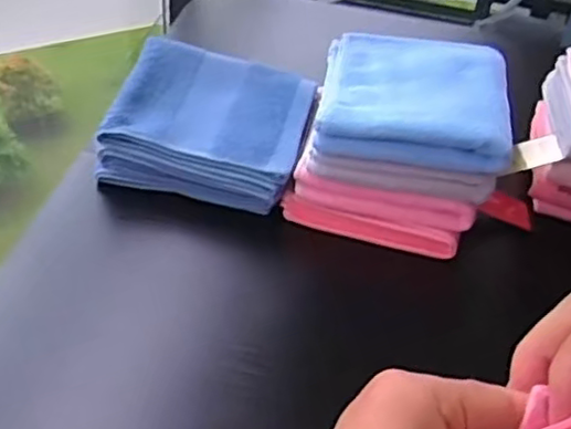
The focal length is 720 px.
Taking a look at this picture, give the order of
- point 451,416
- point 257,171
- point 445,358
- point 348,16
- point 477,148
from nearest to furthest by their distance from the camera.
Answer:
point 451,416
point 477,148
point 257,171
point 445,358
point 348,16

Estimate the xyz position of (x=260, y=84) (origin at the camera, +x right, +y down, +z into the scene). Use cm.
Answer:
(-2.6, -13.0, 72.0)

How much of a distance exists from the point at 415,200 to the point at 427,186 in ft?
0.063

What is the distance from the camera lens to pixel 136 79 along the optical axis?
70.3cm

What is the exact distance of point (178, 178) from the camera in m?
0.676

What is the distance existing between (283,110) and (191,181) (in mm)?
118

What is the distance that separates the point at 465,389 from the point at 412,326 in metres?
0.546

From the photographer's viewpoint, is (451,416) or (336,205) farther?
(336,205)

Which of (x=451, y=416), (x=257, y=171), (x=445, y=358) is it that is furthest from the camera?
(x=445, y=358)

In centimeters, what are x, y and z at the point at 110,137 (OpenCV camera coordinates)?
(-16.3, -7.1, 66.6)

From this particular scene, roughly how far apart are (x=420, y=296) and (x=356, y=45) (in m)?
0.274

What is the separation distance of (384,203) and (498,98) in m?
0.136

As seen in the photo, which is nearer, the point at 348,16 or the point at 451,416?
the point at 451,416

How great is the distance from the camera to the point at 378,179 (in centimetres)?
64.4

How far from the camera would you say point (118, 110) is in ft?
2.246

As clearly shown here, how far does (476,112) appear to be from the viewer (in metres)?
0.605

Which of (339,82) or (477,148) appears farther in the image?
(339,82)

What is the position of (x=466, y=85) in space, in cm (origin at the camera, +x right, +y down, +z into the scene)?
(16.1, -11.4, 64.2)

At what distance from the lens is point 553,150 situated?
25.94 inches

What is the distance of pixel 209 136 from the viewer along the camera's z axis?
0.680 metres

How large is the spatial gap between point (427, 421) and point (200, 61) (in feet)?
1.849

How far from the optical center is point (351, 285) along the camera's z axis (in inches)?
32.69

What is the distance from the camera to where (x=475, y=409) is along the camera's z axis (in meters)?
0.257
